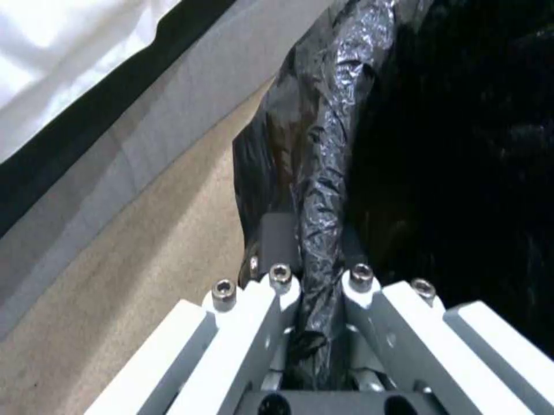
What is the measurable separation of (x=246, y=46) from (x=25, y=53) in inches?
18.32

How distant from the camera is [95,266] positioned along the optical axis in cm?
51.8

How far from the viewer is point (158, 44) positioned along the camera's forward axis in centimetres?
43.3

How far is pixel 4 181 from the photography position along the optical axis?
304 mm

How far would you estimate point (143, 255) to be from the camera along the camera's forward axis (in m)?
0.532

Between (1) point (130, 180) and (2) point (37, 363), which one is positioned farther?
(1) point (130, 180)

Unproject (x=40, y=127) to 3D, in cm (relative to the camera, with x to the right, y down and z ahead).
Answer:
(-24.5, -6.1, 28.8)

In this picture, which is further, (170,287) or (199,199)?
(199,199)

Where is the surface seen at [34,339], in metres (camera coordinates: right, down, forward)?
(-0.400, 0.164, 0.460)

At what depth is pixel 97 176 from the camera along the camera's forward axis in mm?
488

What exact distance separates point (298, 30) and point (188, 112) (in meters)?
0.375

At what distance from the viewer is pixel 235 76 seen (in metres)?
0.662

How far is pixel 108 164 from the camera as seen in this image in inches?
19.53

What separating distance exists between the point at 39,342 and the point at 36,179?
0.246 metres

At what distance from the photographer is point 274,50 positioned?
73.5cm

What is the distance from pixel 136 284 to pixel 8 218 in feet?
0.686

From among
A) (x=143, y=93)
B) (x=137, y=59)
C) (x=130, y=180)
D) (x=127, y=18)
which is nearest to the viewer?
(x=127, y=18)

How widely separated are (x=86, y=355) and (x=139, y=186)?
24.9 centimetres

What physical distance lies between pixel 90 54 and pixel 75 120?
84mm

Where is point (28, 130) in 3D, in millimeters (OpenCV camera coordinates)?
(-246, -57, 276)

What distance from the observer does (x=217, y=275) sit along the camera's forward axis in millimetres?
518

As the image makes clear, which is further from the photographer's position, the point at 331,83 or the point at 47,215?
the point at 47,215

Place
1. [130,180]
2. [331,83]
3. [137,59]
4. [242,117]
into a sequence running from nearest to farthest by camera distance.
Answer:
[331,83] < [137,59] < [130,180] < [242,117]
